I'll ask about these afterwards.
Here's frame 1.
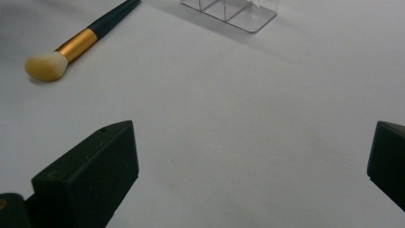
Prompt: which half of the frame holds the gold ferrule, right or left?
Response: left

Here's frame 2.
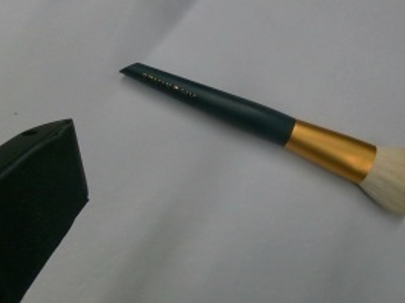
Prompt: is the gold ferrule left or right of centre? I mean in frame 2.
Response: right

